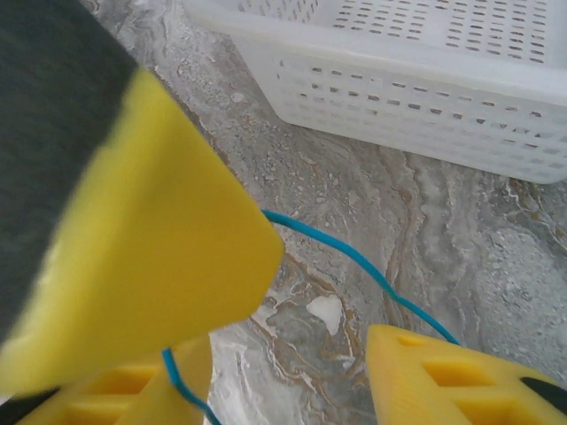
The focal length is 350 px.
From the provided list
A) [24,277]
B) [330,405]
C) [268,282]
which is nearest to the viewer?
[24,277]

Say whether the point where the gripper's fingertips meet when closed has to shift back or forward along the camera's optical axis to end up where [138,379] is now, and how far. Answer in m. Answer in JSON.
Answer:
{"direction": "back", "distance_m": 0.021}

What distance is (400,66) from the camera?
0.133 meters

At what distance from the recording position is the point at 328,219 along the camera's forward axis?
220 millimetres

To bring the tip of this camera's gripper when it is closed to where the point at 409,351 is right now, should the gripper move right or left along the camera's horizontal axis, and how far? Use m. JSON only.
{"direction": "right", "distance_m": 0.026}

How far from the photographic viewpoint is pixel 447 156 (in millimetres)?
218

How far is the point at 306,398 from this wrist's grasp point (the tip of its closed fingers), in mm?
100

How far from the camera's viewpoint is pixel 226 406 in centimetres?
17.4

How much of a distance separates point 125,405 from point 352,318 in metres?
0.150

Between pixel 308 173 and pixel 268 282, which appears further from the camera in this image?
pixel 308 173

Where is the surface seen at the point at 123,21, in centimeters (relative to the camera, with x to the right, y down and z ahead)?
(-15.6, -18.6, 33.3)

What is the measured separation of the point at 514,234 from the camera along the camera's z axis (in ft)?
0.682

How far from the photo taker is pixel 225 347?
18.8 centimetres

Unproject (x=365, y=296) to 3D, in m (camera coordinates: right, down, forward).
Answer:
(0.046, 0.047, 0.196)

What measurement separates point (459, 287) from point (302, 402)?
10.7 cm

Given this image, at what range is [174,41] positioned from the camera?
1.028ft

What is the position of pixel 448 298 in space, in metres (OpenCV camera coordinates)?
(0.092, 0.048, 0.192)

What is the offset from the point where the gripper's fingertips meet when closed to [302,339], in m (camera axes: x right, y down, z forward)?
(0.009, 0.033, 0.094)

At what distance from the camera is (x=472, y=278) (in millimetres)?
197

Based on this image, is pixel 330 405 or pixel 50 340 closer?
pixel 50 340

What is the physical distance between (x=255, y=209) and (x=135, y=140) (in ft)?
0.070

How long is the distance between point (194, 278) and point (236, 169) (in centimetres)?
20.3

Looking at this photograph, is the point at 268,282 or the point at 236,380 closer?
the point at 268,282

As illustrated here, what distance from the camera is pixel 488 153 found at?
0.197m

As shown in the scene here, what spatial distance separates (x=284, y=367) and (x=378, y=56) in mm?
154

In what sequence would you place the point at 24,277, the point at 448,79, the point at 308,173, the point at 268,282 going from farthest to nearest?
the point at 308,173 → the point at 448,79 → the point at 268,282 → the point at 24,277

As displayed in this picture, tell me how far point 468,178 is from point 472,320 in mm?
93
